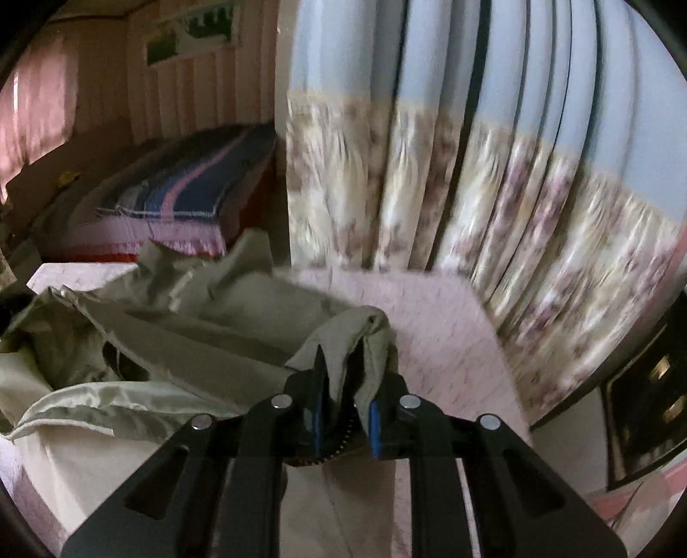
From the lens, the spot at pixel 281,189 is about 7.4 ft away.
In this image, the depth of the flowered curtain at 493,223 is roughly 1.1 ft.
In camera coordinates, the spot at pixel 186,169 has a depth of 4.2 ft.
